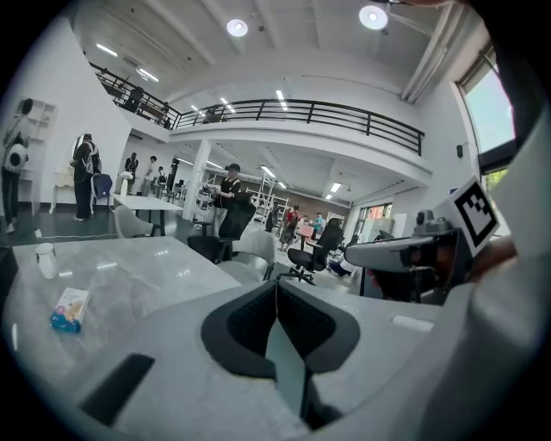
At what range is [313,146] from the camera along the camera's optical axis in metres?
2.303

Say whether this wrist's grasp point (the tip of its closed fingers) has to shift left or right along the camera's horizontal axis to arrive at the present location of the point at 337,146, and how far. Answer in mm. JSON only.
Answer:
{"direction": "right", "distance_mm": 1168}

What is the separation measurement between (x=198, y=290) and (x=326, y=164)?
13.805ft

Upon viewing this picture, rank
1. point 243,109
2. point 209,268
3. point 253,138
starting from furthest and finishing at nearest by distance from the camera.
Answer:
point 243,109 → point 253,138 → point 209,268

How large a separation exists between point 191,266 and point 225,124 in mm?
3551

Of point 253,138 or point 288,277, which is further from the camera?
point 253,138

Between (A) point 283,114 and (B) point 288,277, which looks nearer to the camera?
(B) point 288,277

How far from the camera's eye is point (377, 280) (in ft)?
0.453

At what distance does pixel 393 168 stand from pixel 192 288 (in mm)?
3148

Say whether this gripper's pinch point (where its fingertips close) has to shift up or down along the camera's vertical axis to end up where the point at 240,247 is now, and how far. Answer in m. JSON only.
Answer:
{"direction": "down", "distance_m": 0.262}

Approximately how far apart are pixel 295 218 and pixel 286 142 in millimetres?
2340

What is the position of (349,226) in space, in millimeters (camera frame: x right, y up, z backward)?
(2973, -384, -4829)

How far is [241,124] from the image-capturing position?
104.13 inches

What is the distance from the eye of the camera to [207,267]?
57.1 cm

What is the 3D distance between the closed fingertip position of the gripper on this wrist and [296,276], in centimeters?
212.0

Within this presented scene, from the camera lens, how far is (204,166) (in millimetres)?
3325

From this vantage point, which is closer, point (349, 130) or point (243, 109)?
point (349, 130)

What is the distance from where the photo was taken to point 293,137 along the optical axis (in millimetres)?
2404

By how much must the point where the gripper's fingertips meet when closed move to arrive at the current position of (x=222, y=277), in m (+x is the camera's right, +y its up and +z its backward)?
(-0.252, -0.222, -0.427)

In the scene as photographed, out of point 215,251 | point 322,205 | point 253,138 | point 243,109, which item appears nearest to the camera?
point 215,251

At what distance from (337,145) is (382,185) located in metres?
2.550

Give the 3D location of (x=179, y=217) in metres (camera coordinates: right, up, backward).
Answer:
(-2.938, -0.001, -3.426)

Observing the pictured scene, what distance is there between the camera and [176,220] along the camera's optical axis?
3100 millimetres

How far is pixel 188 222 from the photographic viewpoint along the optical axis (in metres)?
3.348

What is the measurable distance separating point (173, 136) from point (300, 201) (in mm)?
5669

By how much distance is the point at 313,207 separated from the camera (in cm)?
524.8

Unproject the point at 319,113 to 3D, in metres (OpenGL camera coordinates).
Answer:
(1.005, 2.405, -2.442)
